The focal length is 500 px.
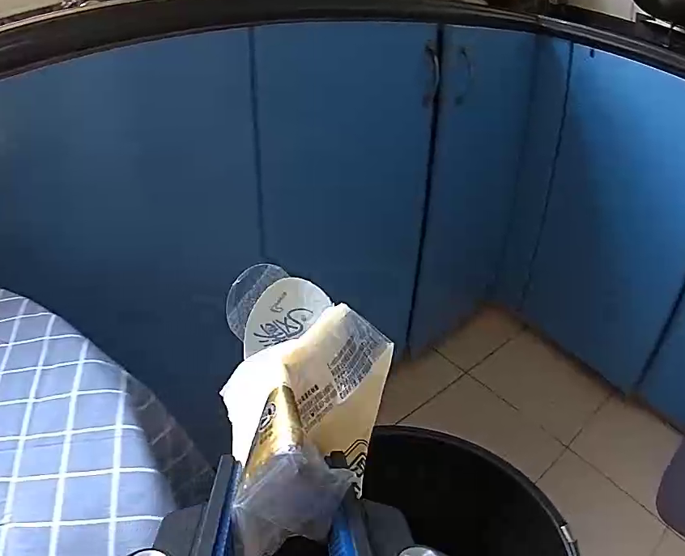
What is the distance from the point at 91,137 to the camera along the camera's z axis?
455 mm

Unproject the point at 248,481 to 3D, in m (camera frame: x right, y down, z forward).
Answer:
(-0.018, 0.039, 0.089)

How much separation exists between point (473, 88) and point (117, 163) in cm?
63.9

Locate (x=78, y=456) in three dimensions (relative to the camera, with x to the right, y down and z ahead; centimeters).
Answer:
(-12.1, 8.0, 19.5)

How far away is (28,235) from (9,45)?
201 millimetres

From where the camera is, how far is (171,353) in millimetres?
651

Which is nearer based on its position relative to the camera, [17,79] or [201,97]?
[17,79]

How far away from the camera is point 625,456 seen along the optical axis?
93.2 cm

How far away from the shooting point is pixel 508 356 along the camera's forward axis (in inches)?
46.60

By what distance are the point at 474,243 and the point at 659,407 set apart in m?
0.60

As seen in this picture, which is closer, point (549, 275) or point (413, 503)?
point (413, 503)

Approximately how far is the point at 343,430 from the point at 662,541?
1027 mm

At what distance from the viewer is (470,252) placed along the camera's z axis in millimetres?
1106

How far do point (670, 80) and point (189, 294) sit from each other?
3.073 feet

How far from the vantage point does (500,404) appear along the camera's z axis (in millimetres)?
1053

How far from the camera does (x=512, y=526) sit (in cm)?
28.5

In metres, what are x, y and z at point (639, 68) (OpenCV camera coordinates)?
(0.588, -0.425, 0.792)

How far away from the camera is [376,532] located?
8.7 cm

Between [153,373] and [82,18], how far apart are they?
0.47 metres

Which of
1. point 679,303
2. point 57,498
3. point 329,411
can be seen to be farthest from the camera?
point 679,303

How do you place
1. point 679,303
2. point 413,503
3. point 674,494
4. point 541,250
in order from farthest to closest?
point 541,250 → point 679,303 → point 674,494 → point 413,503

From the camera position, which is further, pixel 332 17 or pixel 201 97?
pixel 332 17

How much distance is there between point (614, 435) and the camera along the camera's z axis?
3.216 ft
